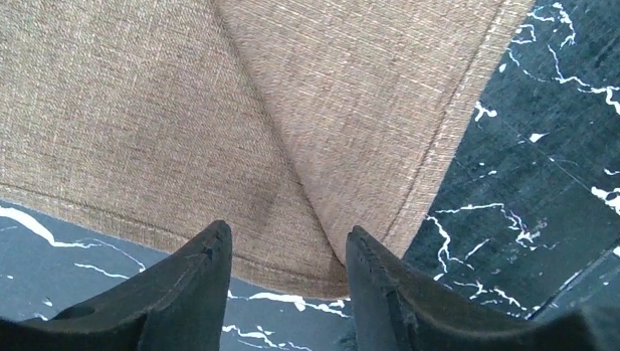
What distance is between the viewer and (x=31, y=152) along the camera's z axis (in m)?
0.17

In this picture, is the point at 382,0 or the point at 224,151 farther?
the point at 224,151

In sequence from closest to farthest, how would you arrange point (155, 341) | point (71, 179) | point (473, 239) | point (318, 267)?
point (155, 341) < point (71, 179) < point (318, 267) < point (473, 239)

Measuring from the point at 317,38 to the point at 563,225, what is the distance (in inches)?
7.14

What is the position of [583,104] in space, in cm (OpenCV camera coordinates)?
(12.9, -3.4, 20.9)

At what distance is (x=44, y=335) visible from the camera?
0.04m

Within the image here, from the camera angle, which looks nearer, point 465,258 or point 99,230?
point 99,230

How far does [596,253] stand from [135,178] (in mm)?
260

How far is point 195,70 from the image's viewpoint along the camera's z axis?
17.0 cm

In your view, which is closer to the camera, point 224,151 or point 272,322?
point 224,151

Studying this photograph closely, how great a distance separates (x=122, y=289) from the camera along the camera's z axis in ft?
0.28

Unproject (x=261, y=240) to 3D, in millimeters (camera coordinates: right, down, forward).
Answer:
(-23, 31, 209)

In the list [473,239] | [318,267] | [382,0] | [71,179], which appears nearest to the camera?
[382,0]

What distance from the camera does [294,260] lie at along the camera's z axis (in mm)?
211

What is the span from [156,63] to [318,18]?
0.213 ft

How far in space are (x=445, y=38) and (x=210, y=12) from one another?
0.09 m

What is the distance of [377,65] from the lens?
16.2 centimetres

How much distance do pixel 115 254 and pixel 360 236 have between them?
0.14 metres

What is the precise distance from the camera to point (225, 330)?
0.25m

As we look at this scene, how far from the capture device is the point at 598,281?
0.27 meters

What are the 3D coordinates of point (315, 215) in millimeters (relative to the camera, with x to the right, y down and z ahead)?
(2, 20, 212)

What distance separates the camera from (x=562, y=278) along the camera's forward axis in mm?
266

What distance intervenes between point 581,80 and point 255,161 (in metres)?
0.15
